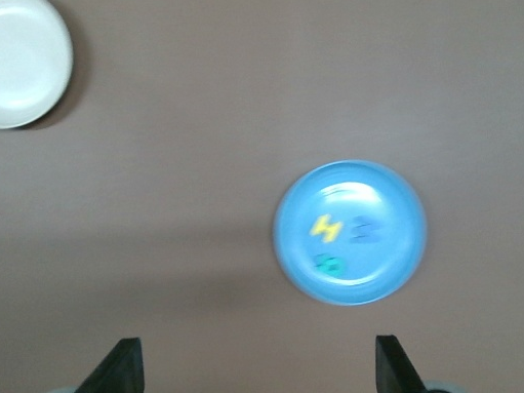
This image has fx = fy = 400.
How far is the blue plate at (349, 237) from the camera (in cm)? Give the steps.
True span ≈ 20.4 cm
Opposite edges: (274, 232), (426, 232)
Span in the image = 426 − 274 = 152 px
Distance from the camera = focal length × true span / span in the image = 400 × 20.4 / 152 = 53.7 cm
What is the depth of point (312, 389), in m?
0.572
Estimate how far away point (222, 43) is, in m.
0.559
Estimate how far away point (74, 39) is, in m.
0.569
